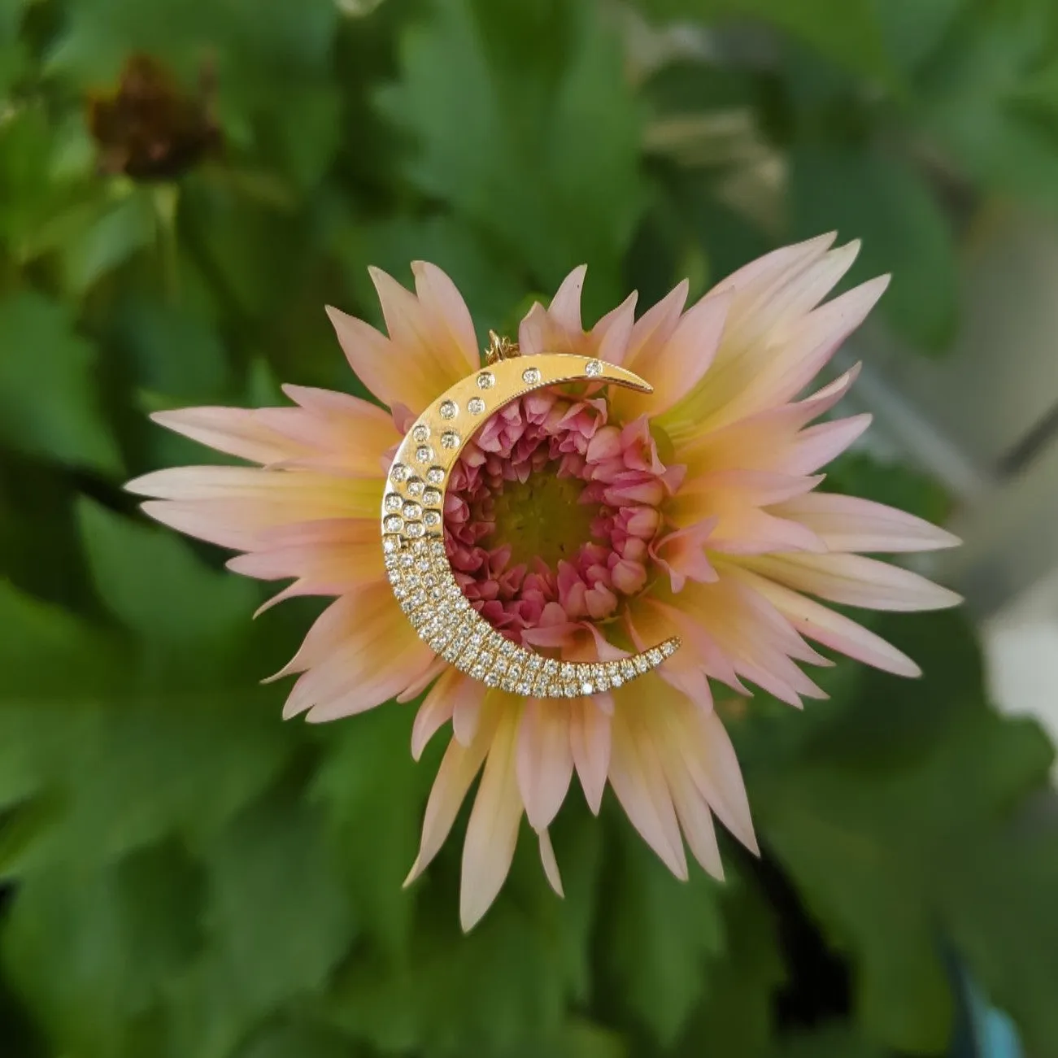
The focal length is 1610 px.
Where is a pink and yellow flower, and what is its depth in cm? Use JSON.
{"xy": [580, 541], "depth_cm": 18.4}
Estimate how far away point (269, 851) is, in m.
0.243
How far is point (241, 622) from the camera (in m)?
0.232
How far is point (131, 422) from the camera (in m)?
0.266
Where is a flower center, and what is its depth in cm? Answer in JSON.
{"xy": [555, 512], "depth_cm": 18.3}
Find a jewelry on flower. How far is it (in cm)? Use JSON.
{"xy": [426, 531], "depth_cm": 17.0}
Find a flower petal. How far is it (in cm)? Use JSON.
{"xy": [252, 501], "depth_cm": 17.4}
